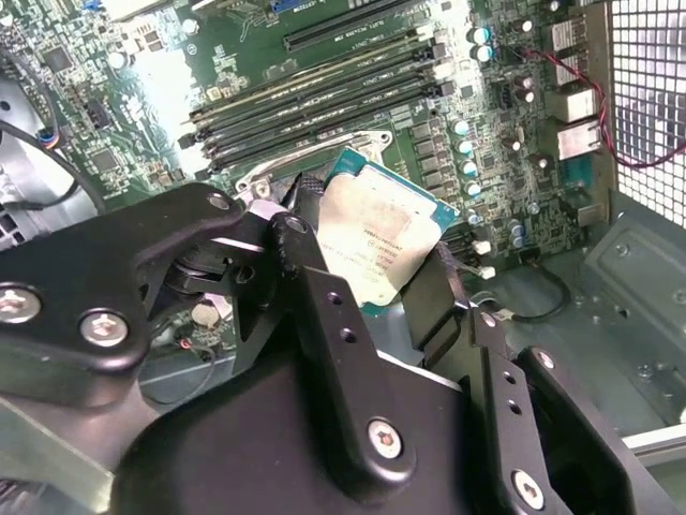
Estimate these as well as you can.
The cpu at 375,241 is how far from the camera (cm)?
about 15 cm
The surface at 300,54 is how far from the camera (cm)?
about 24 cm
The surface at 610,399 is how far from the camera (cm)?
about 20 cm
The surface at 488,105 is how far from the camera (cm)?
about 25 cm
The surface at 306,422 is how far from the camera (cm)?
about 7 cm
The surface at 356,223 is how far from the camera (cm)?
about 14 cm
